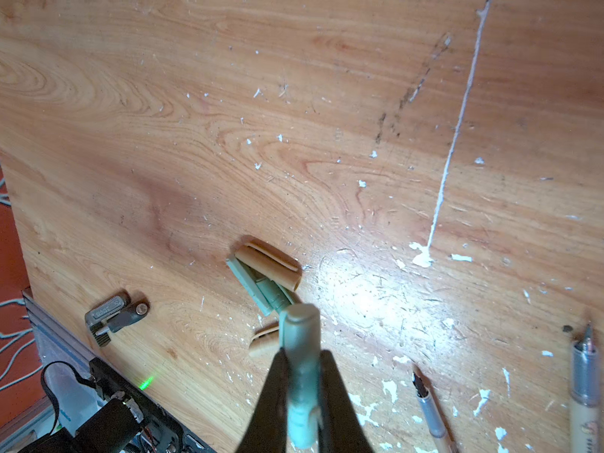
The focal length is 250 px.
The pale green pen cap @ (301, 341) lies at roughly 8.4 cm from the camera.
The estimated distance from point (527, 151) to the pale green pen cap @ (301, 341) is 13.8 cm.
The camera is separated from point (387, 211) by 16.1 cm.
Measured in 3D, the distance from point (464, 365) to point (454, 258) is 7.3 cm.
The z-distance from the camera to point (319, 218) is 18.3 cm.
